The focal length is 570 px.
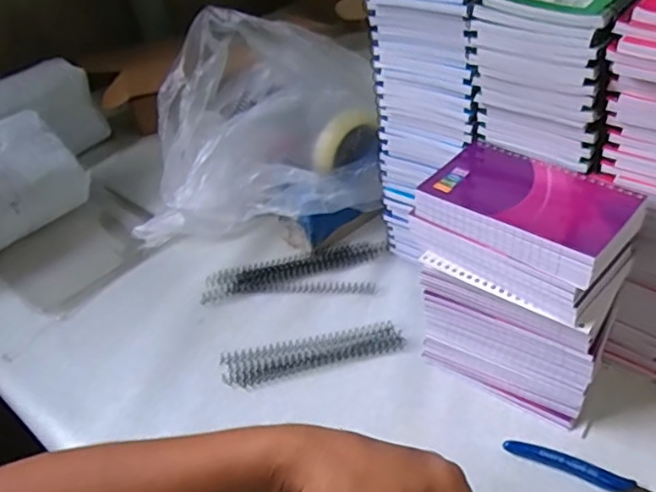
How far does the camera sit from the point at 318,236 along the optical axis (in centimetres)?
61.7

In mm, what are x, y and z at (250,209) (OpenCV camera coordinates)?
(-81, -38, 599)

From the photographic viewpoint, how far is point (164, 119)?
2.148ft

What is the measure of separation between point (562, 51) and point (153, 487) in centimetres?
35.0

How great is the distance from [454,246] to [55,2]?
3.683 feet

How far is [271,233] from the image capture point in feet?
2.137

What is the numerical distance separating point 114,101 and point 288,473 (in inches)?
27.19

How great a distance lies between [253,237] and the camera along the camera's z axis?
65.0cm

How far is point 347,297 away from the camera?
1.914 feet

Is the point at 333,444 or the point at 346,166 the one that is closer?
the point at 333,444

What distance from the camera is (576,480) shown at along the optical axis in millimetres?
407

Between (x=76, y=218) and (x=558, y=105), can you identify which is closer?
(x=558, y=105)

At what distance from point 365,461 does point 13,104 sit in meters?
0.674

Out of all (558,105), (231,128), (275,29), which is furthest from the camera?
(275,29)

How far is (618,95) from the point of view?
36.1 centimetres

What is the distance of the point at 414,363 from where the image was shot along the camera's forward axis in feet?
1.649

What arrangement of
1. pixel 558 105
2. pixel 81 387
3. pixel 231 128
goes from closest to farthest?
pixel 558 105
pixel 81 387
pixel 231 128

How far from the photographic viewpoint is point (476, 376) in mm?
475

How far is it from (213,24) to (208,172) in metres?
0.201

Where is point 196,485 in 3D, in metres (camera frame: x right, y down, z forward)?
(-0.067, 0.123, 0.293)

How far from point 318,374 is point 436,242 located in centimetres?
17.3

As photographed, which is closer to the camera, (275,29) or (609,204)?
(609,204)

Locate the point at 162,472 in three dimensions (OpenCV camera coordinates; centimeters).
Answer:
(-8.5, 11.7, 29.7)
